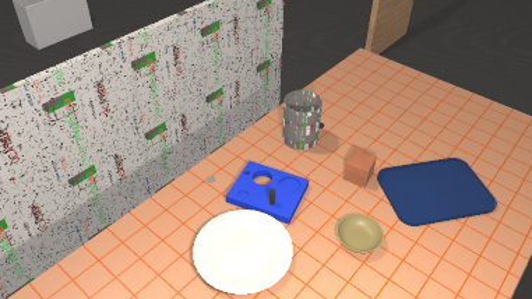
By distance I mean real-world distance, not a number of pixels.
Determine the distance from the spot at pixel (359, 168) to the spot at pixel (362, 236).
15.1 cm
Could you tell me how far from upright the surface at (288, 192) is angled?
81°
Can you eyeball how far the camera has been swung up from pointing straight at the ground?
48°
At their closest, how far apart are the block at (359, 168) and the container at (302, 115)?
10.2 cm
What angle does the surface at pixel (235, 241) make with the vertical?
90°
